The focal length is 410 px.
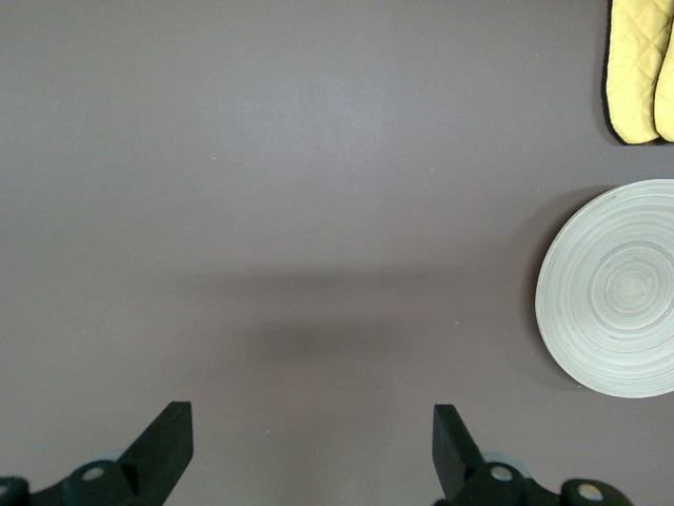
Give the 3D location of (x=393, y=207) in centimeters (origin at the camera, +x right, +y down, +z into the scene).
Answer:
(7.0, -6.6, 53.7)

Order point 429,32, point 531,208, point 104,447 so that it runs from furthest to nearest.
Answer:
point 104,447 > point 531,208 > point 429,32

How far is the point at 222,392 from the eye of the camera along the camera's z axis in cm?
57.3

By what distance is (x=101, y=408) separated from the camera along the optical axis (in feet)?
1.879

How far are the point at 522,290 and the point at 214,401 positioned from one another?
45.8 centimetres

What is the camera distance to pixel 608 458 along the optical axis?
60.9cm

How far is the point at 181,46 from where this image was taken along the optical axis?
0.497 m

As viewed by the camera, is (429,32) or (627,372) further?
(627,372)

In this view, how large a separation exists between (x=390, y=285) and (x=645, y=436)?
1.488ft

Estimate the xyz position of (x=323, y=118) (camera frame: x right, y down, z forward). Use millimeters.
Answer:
(-21, -176, 516)

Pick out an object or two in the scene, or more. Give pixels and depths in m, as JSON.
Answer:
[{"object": "mitt", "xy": [639, 69], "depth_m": 0.504}]

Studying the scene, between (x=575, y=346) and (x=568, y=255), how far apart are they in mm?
127

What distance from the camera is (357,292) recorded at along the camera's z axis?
0.554m

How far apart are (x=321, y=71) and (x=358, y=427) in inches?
19.17

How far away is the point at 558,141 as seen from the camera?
20.83 inches

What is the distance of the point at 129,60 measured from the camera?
498 mm

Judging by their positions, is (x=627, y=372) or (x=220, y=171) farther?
(x=627, y=372)

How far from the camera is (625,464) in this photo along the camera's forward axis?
61.2 cm
